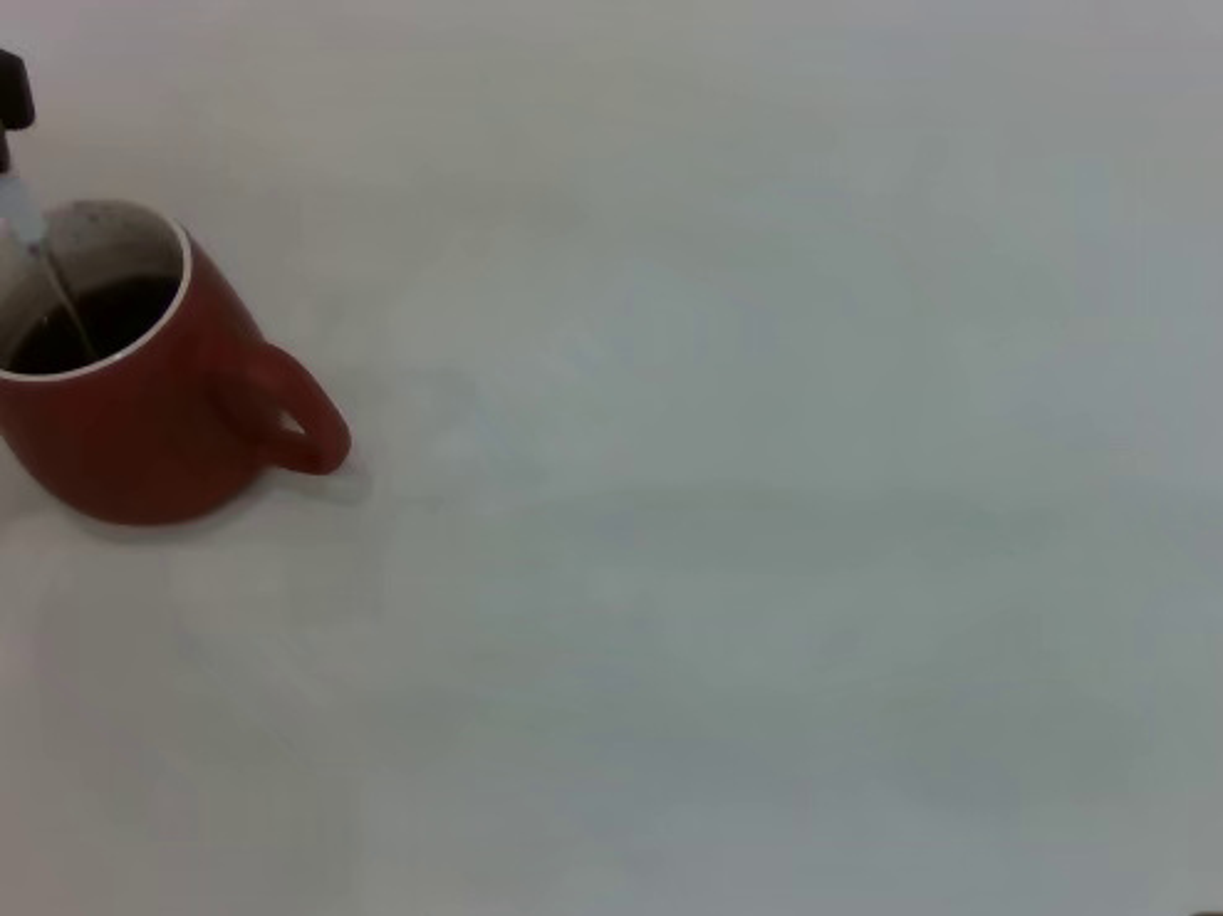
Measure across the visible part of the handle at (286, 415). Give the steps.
Real span ~ 6.2 cm
Endpoints: (226, 344), (333, 471)
Apparent span = sqrt((333 - 226)**2 + (471 - 344)**2) = 166 px
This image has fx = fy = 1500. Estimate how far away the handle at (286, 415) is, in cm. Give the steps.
Depth = focal length * real span / apparent span = 1500 * 6.2 / 166 = 56.0 cm
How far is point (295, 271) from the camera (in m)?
0.62
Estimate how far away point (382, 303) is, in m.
0.62
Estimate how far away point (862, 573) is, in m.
0.55
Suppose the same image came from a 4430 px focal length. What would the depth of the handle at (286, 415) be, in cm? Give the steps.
Depth = focal length * real span / apparent span = 4430 * 6.2 / 166 = 165.5 cm
